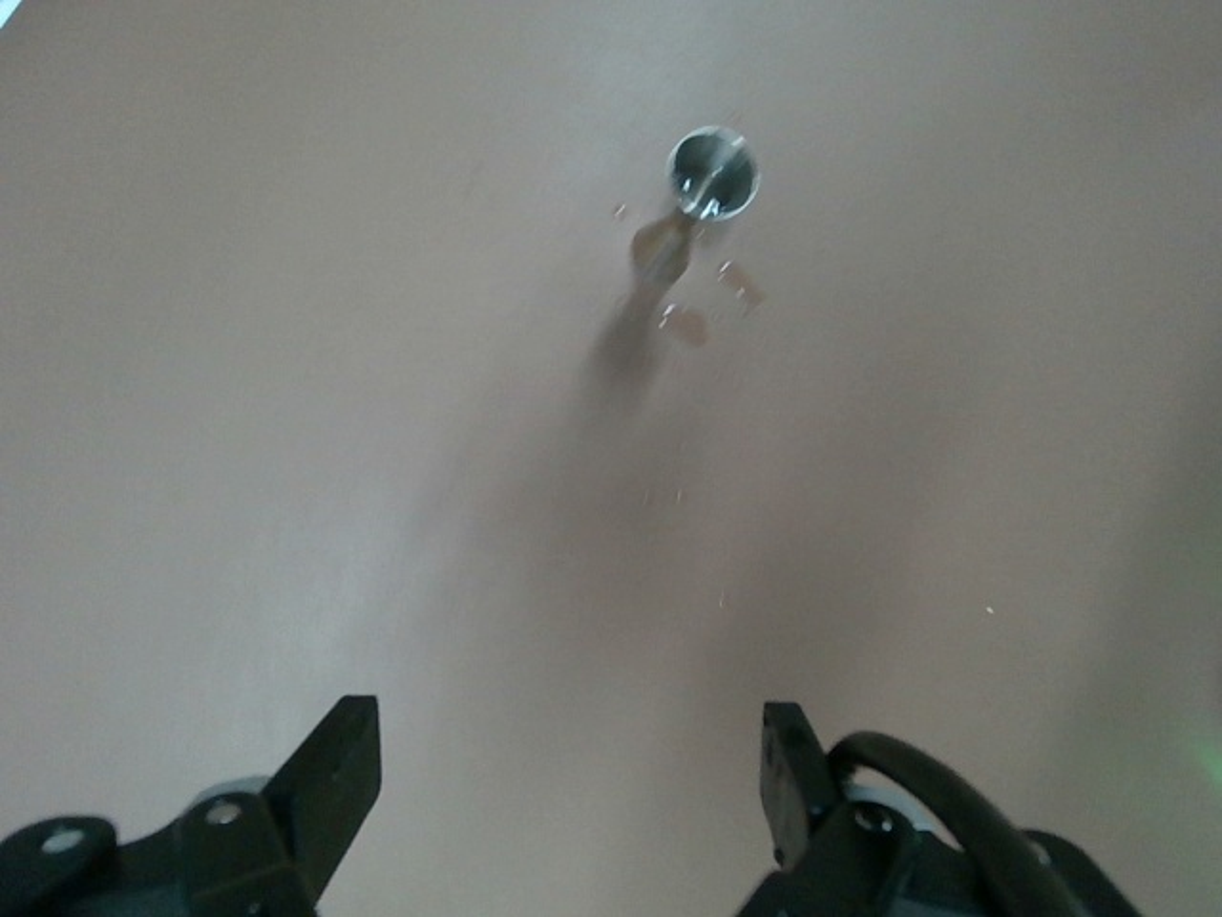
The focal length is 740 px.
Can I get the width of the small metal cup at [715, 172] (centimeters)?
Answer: 4.3
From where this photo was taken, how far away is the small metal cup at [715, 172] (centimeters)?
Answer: 38.9
